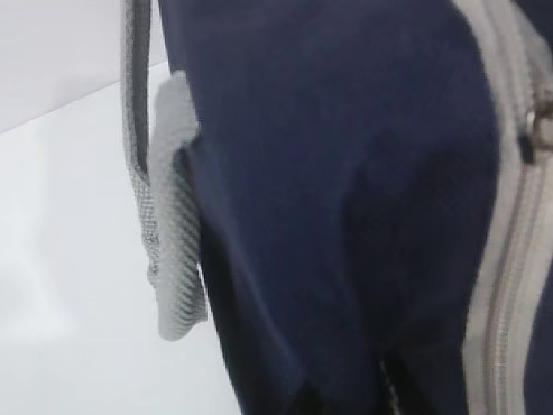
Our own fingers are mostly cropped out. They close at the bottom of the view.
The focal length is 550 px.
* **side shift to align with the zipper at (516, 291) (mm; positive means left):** -29
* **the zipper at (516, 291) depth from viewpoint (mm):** 103
